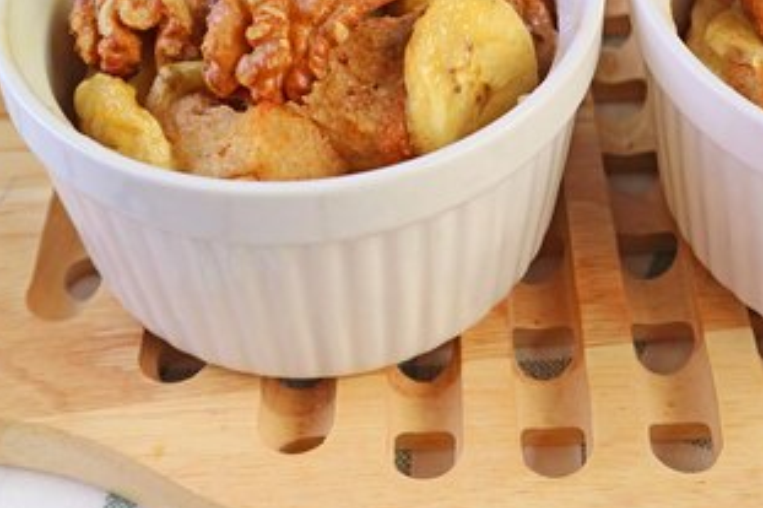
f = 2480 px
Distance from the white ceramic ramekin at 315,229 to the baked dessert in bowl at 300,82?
26 millimetres

